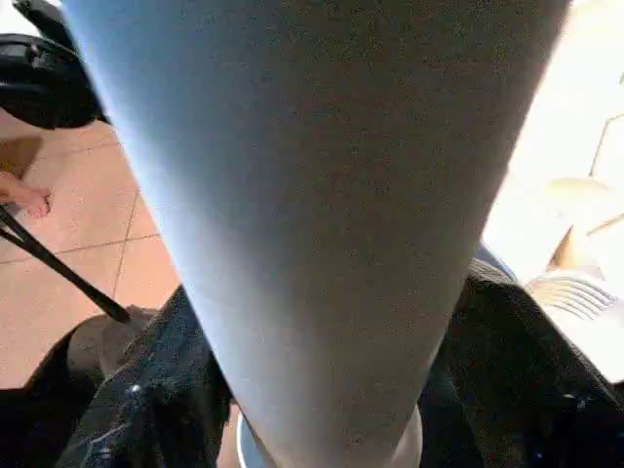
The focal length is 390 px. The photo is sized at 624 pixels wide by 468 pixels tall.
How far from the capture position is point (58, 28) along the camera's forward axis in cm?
20.2

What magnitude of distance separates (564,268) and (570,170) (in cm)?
8.5

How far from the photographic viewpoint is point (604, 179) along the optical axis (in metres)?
0.253

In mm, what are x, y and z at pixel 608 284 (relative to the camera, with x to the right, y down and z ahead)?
(160, 27, 204)

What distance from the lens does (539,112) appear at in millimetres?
299

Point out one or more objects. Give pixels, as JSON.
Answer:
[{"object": "leg", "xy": [321, 214]}]

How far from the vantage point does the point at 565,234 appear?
23.0cm

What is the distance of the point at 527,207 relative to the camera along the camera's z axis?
24.4 centimetres

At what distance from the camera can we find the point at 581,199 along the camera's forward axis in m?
0.245

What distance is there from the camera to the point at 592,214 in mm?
237

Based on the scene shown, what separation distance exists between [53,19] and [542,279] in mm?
293

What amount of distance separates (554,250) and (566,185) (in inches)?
2.26

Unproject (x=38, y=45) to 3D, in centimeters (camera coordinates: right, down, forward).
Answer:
(-14.0, -9.8, 20.1)

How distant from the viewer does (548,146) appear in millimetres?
276
